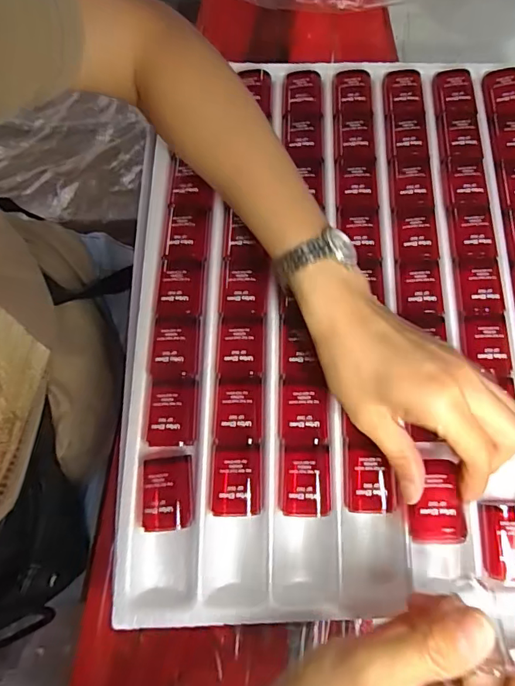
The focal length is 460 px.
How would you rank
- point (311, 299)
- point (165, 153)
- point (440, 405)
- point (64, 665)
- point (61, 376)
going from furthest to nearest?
point (64, 665) → point (61, 376) → point (165, 153) → point (311, 299) → point (440, 405)

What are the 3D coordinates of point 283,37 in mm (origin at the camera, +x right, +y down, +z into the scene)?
(32, -361, 504)

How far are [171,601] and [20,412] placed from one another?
14.7 cm

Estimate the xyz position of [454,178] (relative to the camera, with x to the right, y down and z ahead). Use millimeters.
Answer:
(148, -124, 317)

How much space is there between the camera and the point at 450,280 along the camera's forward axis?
1.018 feet

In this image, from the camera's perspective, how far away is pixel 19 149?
0.815 metres

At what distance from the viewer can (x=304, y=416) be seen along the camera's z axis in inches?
11.74

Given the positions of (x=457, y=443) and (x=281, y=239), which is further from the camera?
(x=281, y=239)

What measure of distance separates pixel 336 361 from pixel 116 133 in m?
0.730

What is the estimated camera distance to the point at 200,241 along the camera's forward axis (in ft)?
1.078

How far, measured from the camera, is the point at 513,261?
0.309m

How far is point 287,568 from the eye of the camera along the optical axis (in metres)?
0.305

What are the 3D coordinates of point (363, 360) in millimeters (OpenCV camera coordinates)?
(56, 7, 237)

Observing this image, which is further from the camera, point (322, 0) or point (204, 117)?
point (322, 0)

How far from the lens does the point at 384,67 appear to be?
0.345 m

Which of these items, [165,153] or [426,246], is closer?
[426,246]

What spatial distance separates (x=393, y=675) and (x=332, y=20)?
1.780ft

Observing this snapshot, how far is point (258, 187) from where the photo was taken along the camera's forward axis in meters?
0.263

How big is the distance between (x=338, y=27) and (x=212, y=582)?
20.54 inches

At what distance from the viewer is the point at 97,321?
0.442 meters

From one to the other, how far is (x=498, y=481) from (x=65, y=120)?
0.863 meters

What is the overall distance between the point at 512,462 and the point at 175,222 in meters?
0.280

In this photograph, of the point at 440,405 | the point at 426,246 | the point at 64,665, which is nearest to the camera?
the point at 440,405
